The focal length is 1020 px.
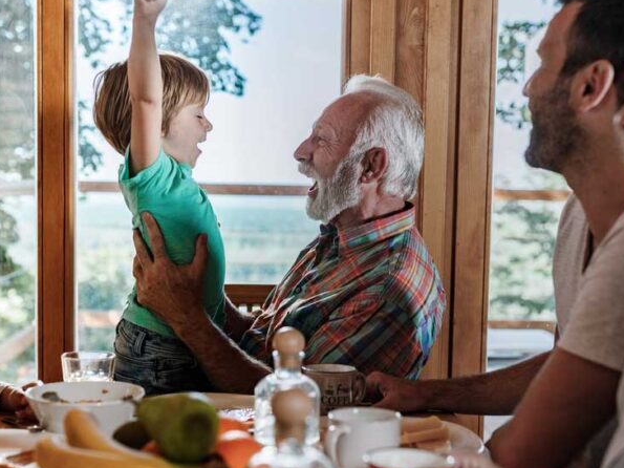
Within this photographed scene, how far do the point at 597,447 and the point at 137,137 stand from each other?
1.38 m

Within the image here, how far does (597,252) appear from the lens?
5.07ft

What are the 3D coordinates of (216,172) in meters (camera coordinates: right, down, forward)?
(-0.29, -0.18, 3.06)

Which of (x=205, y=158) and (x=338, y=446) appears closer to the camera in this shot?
(x=338, y=446)

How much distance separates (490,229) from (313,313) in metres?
0.81

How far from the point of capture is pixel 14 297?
118 inches

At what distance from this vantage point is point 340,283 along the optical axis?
7.84 ft

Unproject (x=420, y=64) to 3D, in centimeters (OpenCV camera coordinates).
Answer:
(31, -48, 291)

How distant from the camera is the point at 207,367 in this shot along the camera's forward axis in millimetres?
2457

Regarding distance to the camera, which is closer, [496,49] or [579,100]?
[579,100]

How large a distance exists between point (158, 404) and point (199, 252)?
1393mm

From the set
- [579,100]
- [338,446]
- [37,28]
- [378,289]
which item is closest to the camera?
[338,446]

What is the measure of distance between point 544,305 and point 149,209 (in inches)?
49.0

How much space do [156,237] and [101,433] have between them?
1.40 metres

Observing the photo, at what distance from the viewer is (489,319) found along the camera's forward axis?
9.93 feet

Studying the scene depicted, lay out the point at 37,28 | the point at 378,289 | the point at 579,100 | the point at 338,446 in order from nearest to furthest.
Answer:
the point at 338,446, the point at 579,100, the point at 378,289, the point at 37,28

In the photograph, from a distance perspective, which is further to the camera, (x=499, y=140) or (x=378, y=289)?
(x=499, y=140)

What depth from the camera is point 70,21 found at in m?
2.93

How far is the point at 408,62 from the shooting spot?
9.59 feet

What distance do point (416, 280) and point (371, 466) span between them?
48.9 inches

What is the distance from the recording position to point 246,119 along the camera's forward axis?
3.05 metres

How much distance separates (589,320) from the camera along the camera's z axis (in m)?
1.41

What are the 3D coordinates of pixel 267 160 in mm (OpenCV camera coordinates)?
(-133, -222, 3065)
